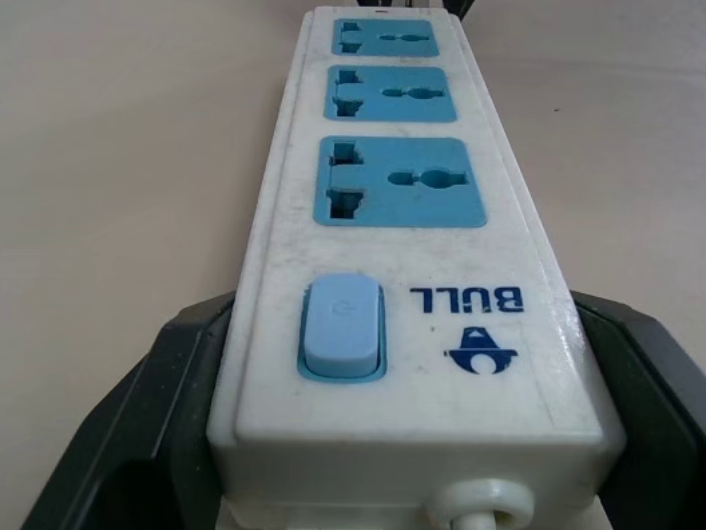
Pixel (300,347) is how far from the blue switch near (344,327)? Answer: 0.7cm
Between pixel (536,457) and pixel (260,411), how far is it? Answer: 3.7cm
